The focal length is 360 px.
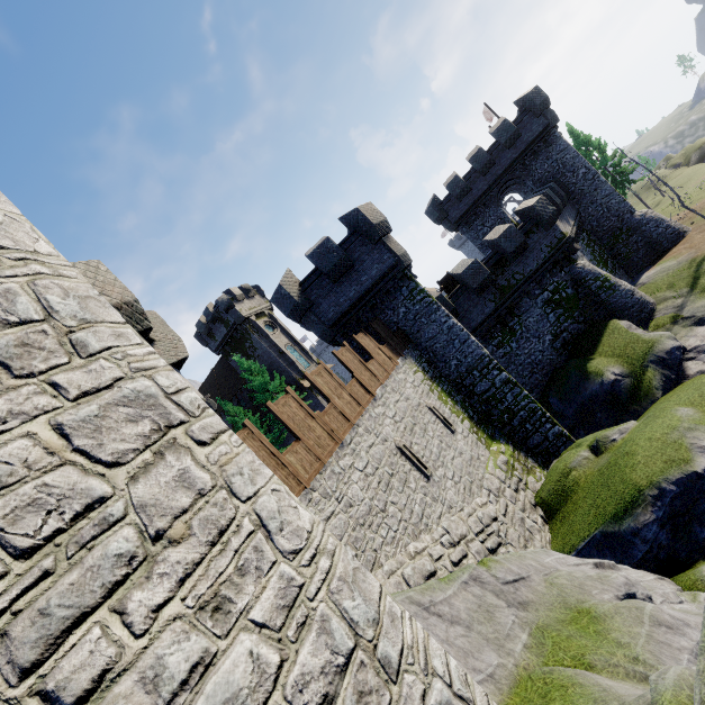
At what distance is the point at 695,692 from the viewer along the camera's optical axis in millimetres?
1846

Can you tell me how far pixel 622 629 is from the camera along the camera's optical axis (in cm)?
547

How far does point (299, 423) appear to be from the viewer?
9721mm

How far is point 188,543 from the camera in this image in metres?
2.56

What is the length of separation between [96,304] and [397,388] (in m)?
11.7

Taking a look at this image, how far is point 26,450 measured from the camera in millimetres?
2324

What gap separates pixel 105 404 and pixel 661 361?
22347 mm

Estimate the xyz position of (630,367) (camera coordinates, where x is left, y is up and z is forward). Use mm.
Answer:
(-14122, -752, 18270)

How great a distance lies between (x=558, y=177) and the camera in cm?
2886

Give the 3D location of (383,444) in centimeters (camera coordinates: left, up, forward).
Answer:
(-100, -295, 1145)

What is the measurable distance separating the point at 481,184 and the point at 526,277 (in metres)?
12.4

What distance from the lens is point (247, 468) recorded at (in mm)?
3317

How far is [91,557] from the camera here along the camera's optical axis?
2191 millimetres

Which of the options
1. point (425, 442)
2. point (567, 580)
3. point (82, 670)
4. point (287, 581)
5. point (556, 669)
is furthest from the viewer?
point (425, 442)

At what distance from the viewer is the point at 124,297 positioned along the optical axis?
289 inches

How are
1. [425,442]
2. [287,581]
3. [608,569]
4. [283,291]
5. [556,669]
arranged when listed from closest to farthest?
[287,581], [556,669], [608,569], [425,442], [283,291]

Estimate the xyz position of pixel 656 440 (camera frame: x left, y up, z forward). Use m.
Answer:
(-10.26, -2.97, 12.12)

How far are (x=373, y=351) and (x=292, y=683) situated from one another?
503 inches

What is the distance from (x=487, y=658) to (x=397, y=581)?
3.47m

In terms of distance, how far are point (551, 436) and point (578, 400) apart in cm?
365

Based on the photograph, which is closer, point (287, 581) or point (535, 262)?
point (287, 581)

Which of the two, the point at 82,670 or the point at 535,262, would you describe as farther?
the point at 535,262

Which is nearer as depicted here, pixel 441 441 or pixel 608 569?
pixel 608 569
